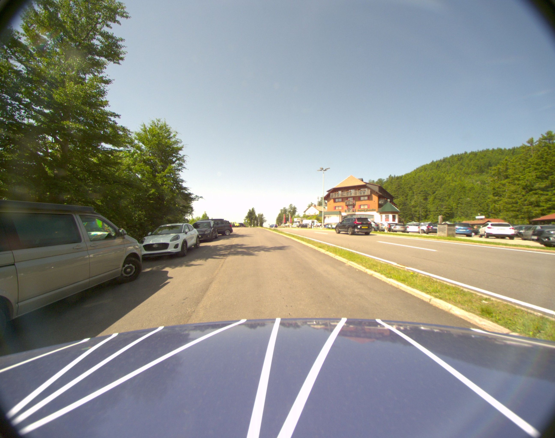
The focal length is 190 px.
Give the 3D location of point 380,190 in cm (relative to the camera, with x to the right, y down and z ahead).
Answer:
(3498, -1075, 6711)

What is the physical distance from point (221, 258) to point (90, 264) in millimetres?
4600

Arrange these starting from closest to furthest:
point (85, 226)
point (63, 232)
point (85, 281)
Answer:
1. point (63, 232)
2. point (85, 281)
3. point (85, 226)

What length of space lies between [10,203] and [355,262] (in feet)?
34.8

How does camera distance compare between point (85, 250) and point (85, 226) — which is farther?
point (85, 226)

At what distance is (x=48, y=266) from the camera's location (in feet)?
10.6

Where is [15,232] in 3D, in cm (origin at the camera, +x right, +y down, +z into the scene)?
(-397, 18, 294)

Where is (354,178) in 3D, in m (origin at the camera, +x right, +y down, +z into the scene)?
(27.42, -15.48, 70.12)

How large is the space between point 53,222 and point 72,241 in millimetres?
447

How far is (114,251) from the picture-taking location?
4758 millimetres

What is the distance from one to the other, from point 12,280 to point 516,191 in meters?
68.8

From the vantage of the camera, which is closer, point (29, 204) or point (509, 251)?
point (29, 204)

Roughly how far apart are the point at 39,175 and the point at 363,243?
14626 mm

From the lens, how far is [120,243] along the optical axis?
16.4 ft

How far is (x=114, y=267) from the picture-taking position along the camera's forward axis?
15.4 ft

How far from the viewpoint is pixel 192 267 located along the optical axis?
7212 millimetres

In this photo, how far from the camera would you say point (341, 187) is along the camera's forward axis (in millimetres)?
71488

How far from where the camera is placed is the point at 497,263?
650cm

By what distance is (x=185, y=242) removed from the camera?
9.17 metres

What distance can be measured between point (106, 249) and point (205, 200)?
14.2m

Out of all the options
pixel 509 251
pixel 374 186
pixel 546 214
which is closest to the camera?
pixel 509 251

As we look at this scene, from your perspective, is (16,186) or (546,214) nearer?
(16,186)

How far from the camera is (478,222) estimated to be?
1798 inches
